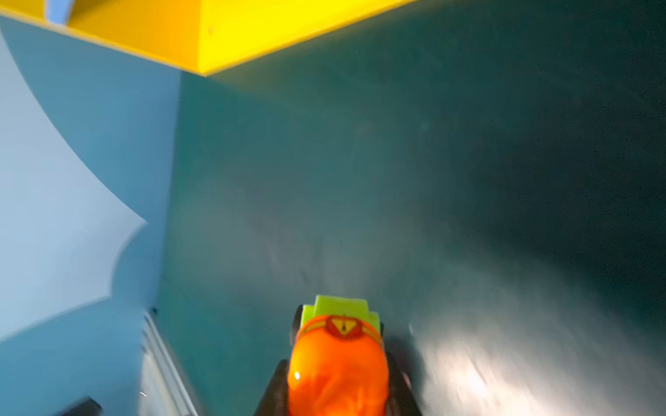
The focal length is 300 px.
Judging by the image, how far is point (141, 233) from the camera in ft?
1.56

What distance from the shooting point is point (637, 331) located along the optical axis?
11.0cm

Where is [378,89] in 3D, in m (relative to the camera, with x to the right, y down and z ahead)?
(0.028, -0.070, 0.186)

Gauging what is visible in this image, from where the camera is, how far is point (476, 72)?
0.15 meters

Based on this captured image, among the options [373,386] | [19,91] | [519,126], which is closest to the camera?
[373,386]

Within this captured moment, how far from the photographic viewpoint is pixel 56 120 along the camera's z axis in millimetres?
368

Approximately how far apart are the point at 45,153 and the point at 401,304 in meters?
0.47

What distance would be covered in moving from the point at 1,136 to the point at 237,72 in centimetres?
30.6

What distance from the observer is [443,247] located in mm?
159

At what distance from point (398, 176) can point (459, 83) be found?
5.5 cm

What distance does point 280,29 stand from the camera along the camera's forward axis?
0.24 meters

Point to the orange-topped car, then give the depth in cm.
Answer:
(337, 400), 6.8 cm

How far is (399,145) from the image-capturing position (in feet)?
0.58

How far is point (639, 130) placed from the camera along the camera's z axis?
0.358ft

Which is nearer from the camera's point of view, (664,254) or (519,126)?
(664,254)

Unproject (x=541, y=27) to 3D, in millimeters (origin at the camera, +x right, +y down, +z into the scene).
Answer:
(89, -72, 128)

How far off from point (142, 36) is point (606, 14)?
36.4cm

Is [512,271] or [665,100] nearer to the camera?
[665,100]
